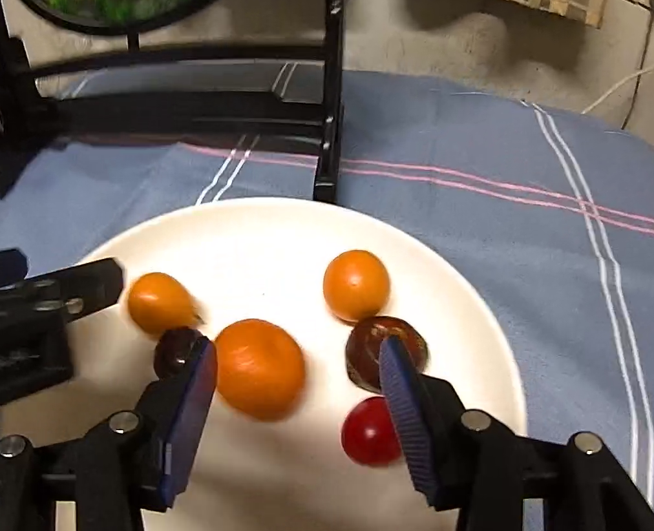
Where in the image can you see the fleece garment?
I don't see any fleece garment in this image.

Find a plate and give the pixel.
(x=468, y=313)

Point to the cloth.
(x=596, y=184)

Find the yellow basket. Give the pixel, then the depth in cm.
I can't tell, because I don't see any yellow basket.

